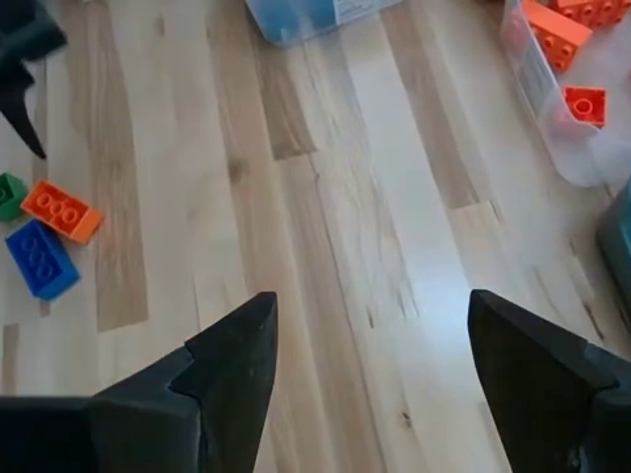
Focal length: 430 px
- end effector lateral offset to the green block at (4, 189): left 0.314 meters
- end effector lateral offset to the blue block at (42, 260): left 0.254 meters
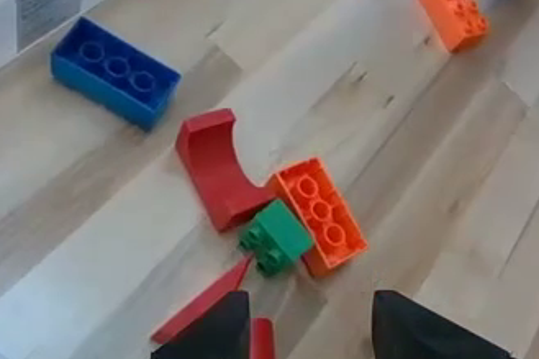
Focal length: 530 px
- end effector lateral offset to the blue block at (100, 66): left 0.102 meters
